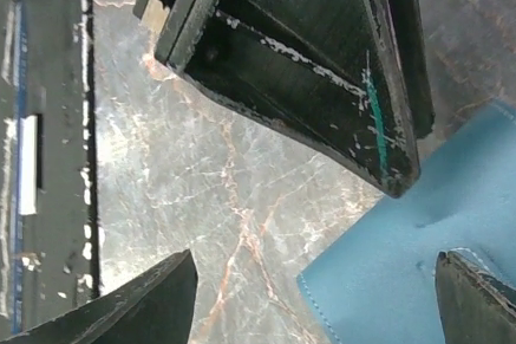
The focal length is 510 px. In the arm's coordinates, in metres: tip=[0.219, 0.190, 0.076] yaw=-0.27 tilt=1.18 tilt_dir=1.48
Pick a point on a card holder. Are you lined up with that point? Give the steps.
Card holder: pixel (504, 203)
Going straight down, the gripper lands at: (361, 278)
Offset right in the picture ≈ 0.052 m
Offset up in the picture ≈ 0.023 m
Picture right, in the arm's axes = (cos(yaw), sin(yaw)) = (cos(-0.27), sin(-0.27)) = (0.964, -0.267)
Picture up, in the arm's axes = (-sin(yaw), cos(yaw)) = (0.267, 0.964)
Move = offset right * picture right + offset up * picture up = 0.052 * (0.964, -0.267) + 0.023 * (0.267, 0.964) = (0.056, 0.008) m
Goal = tip + move = (0.219, 0.190) + (0.056, 0.008) = (0.275, 0.198) m
Distance to move = sqrt(0.056^2 + 0.008^2) = 0.057 m
Lined up (within 0.02 m)? 0.057 >= 0.02, so no
